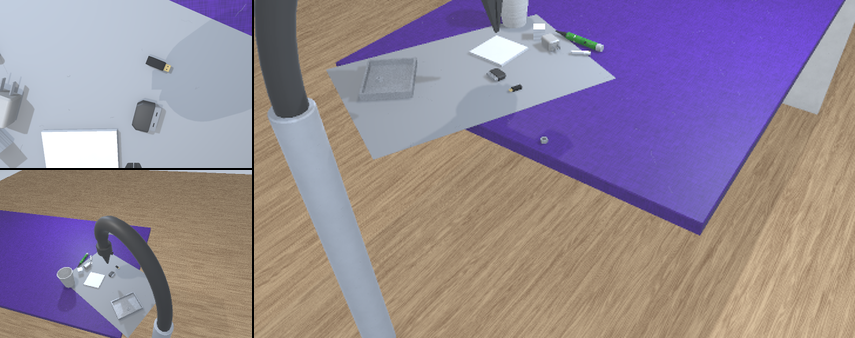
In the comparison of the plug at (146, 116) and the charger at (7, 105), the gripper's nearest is the plug.
